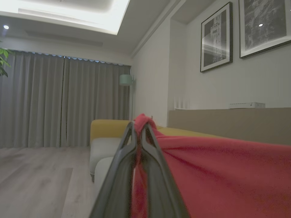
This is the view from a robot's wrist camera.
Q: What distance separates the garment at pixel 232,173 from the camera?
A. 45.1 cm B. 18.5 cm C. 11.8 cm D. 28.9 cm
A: C
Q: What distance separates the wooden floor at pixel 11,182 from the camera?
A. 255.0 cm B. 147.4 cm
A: B
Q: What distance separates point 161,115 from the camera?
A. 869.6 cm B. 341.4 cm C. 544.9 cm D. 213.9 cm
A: D
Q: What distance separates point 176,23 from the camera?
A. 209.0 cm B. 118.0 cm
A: A
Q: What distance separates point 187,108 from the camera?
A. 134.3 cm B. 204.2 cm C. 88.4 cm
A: B
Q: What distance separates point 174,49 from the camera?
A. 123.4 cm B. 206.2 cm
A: B
